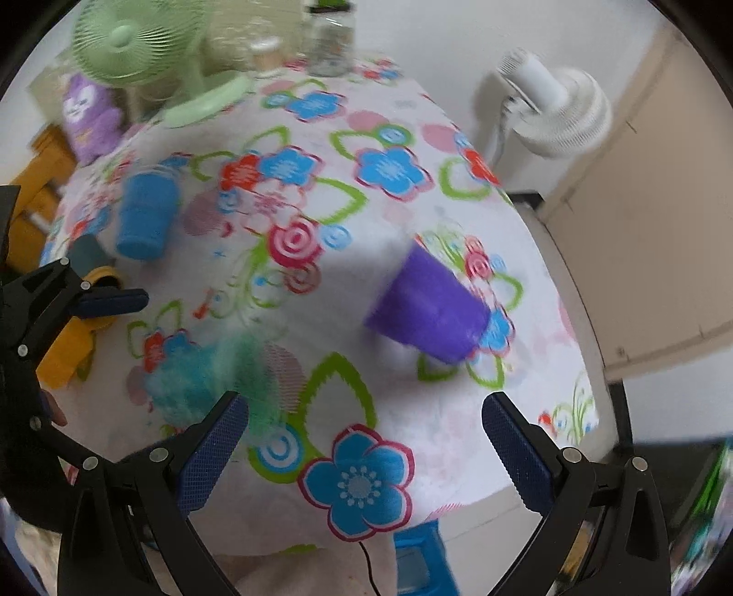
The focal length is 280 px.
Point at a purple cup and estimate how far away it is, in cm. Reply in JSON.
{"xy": [426, 309], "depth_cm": 16.2}
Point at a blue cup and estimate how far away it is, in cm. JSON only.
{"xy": [151, 199], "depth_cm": 19.3}
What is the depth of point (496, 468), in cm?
18.6
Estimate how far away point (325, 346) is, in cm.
21.3
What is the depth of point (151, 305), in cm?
21.6
